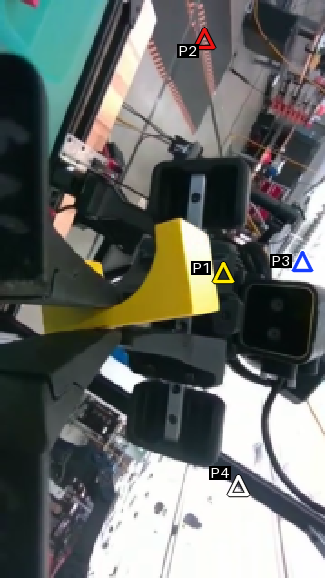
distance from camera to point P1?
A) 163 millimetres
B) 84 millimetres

A

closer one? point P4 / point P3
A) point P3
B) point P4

B

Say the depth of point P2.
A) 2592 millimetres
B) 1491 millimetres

A

